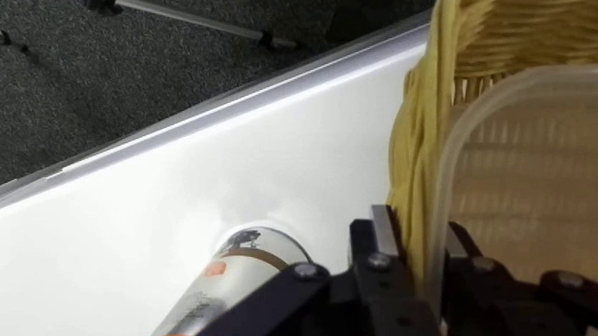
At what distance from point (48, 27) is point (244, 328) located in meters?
1.416

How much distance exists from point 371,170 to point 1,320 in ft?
1.138

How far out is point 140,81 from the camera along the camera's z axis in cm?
129.1

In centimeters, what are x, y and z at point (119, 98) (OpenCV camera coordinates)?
(-47.8, -18.5, 131.7)

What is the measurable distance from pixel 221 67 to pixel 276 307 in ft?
3.864

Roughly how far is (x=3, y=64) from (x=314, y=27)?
2.872 ft

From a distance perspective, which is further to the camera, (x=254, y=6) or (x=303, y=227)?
(x=254, y=6)

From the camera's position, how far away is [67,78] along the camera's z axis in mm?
1332

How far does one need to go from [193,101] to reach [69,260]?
0.933m

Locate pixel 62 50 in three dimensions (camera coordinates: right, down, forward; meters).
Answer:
(-0.623, -0.310, 1.308)

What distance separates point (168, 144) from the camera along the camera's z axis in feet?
1.089

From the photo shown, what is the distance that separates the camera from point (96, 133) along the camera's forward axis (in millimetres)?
1364

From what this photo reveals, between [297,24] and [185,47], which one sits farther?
[185,47]

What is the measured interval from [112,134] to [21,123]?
28.9cm

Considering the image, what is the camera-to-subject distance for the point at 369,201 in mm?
312

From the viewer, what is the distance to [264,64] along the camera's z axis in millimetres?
1214

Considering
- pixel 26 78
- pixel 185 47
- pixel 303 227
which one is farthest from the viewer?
pixel 26 78

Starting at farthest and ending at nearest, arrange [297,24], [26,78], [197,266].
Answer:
[26,78]
[297,24]
[197,266]

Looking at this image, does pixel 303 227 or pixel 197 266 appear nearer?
pixel 303 227

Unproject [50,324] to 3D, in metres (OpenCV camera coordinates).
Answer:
(-0.209, 0.131, 0.405)

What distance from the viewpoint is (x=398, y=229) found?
15.1 cm

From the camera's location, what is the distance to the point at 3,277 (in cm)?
40.0

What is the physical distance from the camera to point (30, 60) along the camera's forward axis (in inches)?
52.70
